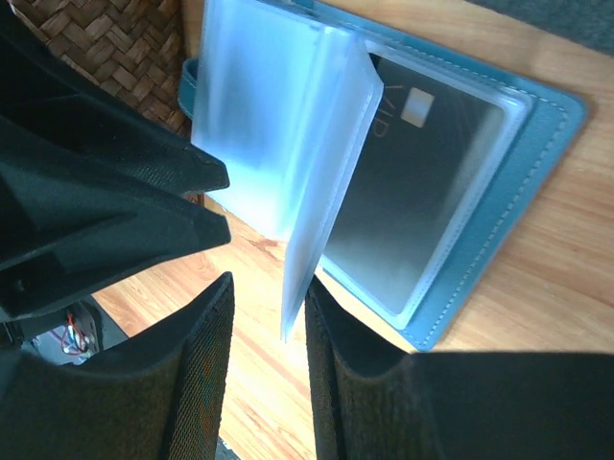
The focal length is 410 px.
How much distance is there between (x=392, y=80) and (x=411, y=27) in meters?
0.018

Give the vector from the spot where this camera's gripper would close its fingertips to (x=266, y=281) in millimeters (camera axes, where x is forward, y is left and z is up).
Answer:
(81, 9, -10)

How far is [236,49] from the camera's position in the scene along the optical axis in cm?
16.8

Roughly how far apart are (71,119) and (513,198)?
0.151m

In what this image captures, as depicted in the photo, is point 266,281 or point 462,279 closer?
point 462,279

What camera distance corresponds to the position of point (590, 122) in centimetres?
11.2

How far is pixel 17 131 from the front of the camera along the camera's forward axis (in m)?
0.109

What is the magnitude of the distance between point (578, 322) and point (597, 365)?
0.372 ft

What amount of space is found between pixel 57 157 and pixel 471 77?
12.4 centimetres

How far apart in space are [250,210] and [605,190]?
134mm

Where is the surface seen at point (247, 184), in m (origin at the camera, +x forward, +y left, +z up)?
(0.191, 0.028, 0.021)

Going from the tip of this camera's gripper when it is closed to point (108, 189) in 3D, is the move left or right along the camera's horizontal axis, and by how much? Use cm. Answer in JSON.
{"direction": "left", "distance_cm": 4.8}

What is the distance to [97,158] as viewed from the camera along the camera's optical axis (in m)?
0.156

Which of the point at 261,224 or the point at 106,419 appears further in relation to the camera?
the point at 261,224

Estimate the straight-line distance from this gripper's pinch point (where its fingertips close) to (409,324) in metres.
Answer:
0.058

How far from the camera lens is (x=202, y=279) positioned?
277mm

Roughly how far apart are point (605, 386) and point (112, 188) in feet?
0.417

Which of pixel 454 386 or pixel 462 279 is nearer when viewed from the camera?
pixel 454 386

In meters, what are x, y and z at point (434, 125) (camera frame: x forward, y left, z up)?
(0.132, -0.040, 0.033)

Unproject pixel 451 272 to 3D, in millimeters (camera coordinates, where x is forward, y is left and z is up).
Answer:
(144, -49, -15)

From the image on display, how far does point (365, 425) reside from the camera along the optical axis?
5.2cm

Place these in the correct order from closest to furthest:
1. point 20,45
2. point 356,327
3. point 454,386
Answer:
1. point 454,386
2. point 356,327
3. point 20,45

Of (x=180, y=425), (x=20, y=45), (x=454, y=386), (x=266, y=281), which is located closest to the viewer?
(x=454, y=386)

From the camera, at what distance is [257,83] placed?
0.546ft

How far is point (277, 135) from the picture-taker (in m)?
0.168

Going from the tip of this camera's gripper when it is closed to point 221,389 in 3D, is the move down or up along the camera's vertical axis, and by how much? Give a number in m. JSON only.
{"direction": "down", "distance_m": 0.025}

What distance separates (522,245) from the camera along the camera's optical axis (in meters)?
0.133
